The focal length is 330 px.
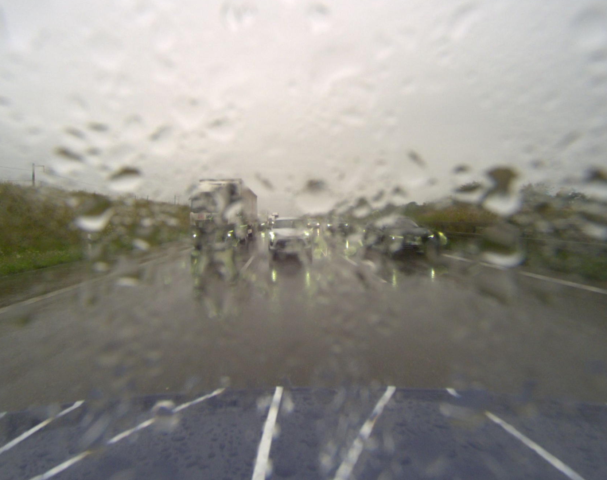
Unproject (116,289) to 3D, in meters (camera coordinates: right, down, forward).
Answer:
(-4.81, 1.24, 8.21)

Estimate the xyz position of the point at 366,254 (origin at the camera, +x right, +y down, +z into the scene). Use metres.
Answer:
(2.61, 0.58, 14.42)

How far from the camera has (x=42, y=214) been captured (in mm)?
19327

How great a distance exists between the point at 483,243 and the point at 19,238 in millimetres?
20287

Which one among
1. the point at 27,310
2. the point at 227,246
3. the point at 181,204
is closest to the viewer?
the point at 27,310

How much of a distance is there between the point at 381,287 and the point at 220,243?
11339 millimetres

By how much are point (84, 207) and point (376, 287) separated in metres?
25.0

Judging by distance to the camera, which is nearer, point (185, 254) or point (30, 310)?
point (30, 310)

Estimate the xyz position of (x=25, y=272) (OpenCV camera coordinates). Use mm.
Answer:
(-9693, 1125, 10917)

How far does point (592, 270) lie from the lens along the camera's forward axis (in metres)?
7.83

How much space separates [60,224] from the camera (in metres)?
19.4

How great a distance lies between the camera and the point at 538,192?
253 feet

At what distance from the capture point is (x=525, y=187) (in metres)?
80.0

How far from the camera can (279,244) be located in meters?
14.2

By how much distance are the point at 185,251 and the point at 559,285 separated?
15.2 meters

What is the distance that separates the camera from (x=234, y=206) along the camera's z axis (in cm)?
1751

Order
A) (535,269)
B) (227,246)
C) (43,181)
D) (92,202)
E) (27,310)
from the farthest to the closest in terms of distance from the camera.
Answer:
(92,202), (43,181), (227,246), (535,269), (27,310)

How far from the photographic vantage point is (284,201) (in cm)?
1418

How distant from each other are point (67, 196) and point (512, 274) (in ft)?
92.8

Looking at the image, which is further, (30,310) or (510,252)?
(510,252)

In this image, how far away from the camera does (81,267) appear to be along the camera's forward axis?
560 inches

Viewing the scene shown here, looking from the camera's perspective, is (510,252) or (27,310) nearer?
(27,310)

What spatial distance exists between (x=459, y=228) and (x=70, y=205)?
82.7 ft
